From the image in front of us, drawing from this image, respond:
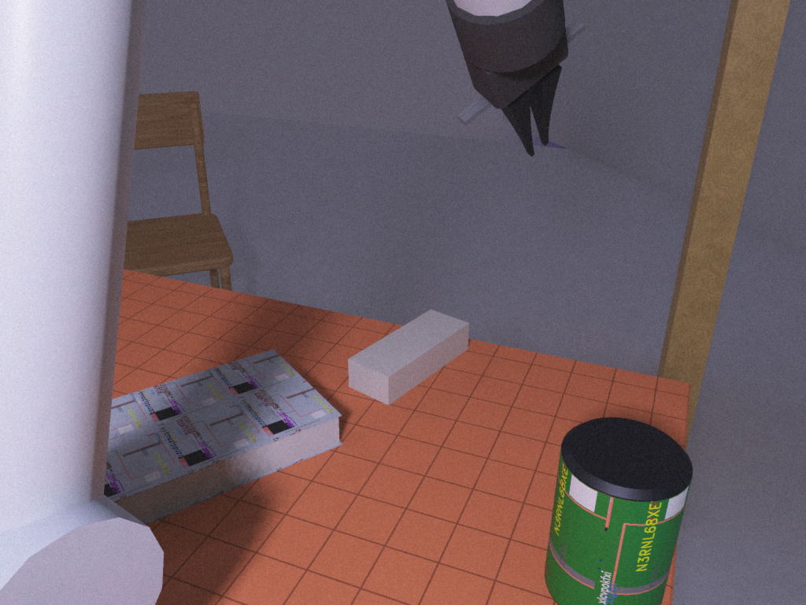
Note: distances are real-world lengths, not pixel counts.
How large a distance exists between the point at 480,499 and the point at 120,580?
0.953 ft

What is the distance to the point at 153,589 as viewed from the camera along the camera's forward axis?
328 millimetres

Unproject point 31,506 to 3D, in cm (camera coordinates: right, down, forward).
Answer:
(-14.8, 8.1, 28.4)

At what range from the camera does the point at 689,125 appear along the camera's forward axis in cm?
382.9

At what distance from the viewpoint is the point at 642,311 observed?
9.036 feet

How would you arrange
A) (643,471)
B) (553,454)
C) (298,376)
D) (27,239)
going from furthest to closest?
(298,376) → (553,454) → (643,471) → (27,239)

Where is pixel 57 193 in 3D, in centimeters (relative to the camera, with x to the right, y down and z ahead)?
(-12.4, -3.9, 25.6)

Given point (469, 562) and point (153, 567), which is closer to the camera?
point (153, 567)

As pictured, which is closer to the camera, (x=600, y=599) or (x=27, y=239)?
(x=27, y=239)

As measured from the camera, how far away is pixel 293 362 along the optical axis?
2.324ft

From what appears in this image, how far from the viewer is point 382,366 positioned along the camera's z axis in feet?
2.119

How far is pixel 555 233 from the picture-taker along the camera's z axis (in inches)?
137.45

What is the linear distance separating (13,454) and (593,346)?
238.6 cm

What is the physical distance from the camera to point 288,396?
1.977ft

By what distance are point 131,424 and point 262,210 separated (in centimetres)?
328.3

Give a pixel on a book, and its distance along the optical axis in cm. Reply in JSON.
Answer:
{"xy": [212, 434], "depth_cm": 55.6}

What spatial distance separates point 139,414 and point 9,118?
0.375m

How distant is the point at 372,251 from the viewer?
3267mm

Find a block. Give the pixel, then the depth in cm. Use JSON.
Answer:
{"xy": [408, 356], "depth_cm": 66.2}
